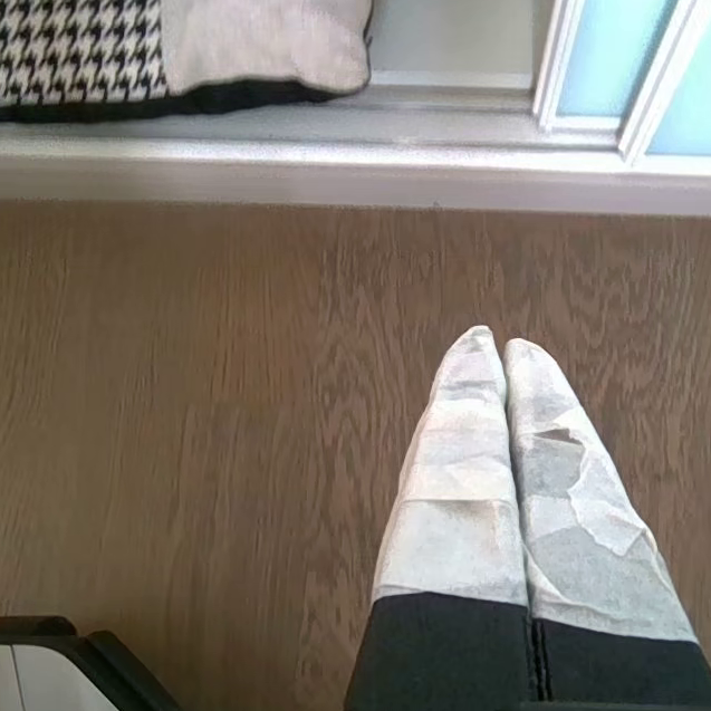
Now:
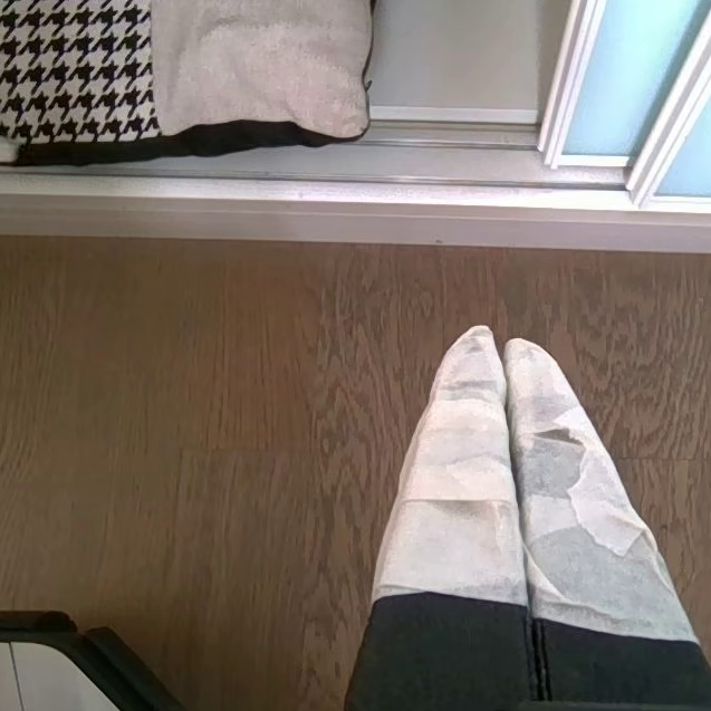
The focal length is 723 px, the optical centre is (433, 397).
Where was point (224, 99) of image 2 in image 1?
[230, 55]
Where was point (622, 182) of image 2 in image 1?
[614, 143]
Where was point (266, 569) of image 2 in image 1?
[268, 518]
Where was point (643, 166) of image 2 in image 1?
[634, 127]
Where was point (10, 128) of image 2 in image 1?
[23, 86]
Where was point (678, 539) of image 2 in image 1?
[670, 489]
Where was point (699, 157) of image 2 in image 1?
[686, 117]
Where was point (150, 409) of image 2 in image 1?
[155, 364]
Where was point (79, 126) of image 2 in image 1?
[90, 84]
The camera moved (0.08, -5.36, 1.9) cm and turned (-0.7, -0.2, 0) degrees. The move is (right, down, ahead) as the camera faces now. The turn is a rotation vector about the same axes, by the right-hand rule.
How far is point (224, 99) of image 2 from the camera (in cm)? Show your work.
Match in image 1: (230, 55)
Lens distortion: small
With the camera's turn undone = (230, 55) rotated by (0.7, 0.2, 0) degrees = (232, 44)
Disparity in y = 44 - 99 = -55 px
Pixels from centre = 44 - 397 = -353 px
Depth = (focal length * move down - pixels from centre * move ahead) / disparity = (723 * (-5.36) - (-353) * 1.9) / (-55) = (-3875.28 - (-670.7)) / (-55) = -3204.58 / (-55) = 58.3 cm
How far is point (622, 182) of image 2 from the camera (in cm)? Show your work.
Match in image 1: (614, 143)
Lens distortion: small
With the camera's turn undone = (614, 143) rotated by (0.7, 0.2, 0) degrees = (617, 133)
Disparity in y = 133 - 182 = -49 px
Pixels from centre = 133 - 397 = -264 px
Depth = (focal length * move down - pixels from centre * move ahead) / disparity = (723 * (-5.36) - (-264) * 1.9) / (-49) = (-3875.28 - (-501.6)) / (-49) = -3373.68 / (-49) = 68.9 cm
